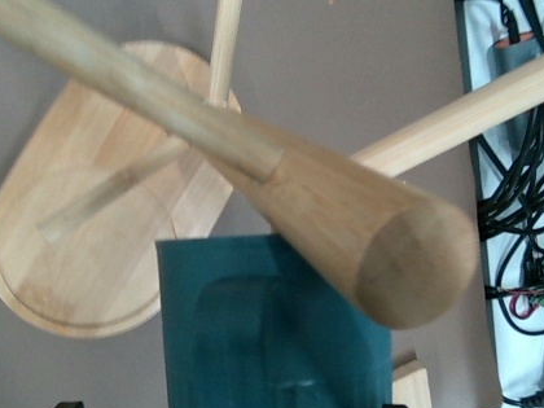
Query: From the camera, how far is the cup at (273, 395)? Roughly is fine.
Result: 5 inches
Query: Find the distance between the mug tree at (364, 219) and the camera. Roughly is fine.
Result: 3 inches
Query: Can you estimate how far the mug tree at (364, 219) is from point (169, 188)? Roughly is fine.
Result: 11 inches
Query: Report the depth value at point (267, 45). Roughly is fine.
Result: 14 inches
Query: distance from camera to point (398, 343)? Roughly is fine.
Result: 19 inches
Query: Okay, point (442, 69) versus point (51, 95): which one's closer to the camera?
Result: point (51, 95)
